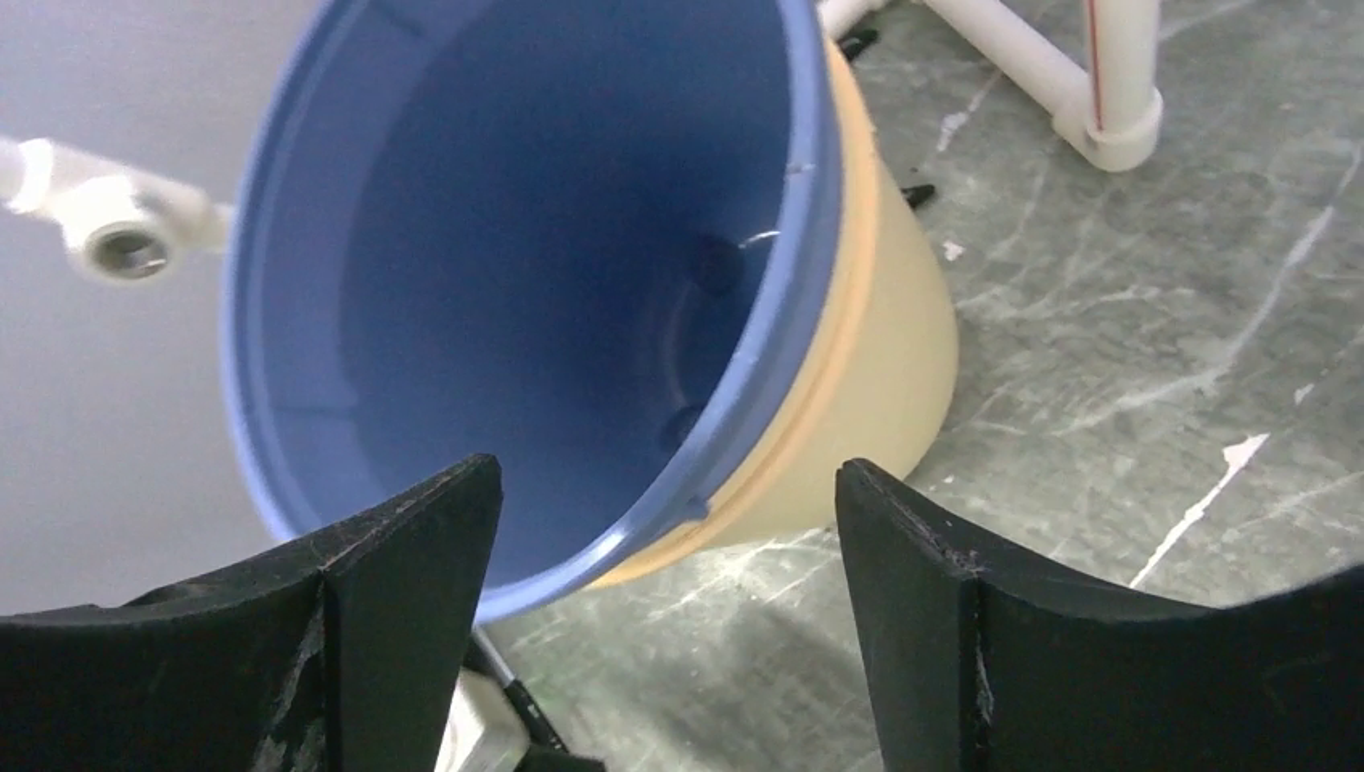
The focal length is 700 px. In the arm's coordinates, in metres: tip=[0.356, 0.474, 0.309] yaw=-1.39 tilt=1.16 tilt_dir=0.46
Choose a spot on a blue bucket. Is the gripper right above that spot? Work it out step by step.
Blue bucket: at (538, 237)
Spot straight below the gripper: (699, 474)
Error right in the picture: about -0.167 m
Error up in the picture: about 0.137 m
Picture right, in the arm's axes = (cos(yaw), sin(yaw)) = (cos(-1.39), sin(-1.39)) = (0.180, -0.984)
Picture up, in the arm's axes = (-sin(yaw), cos(yaw)) = (0.984, 0.180)
Move = error right * picture right + error up * picture up = -0.167 * (0.180, -0.984) + 0.137 * (0.984, 0.180) = (0.105, 0.189) m
New position = tip + move = (0.356, 0.474) + (0.105, 0.189) = (0.461, 0.663) m
Distance to move = sqrt(0.105^2 + 0.189^2) = 0.216 m
Lined up (within 0.02 m)? 0.216 >= 0.02, so no
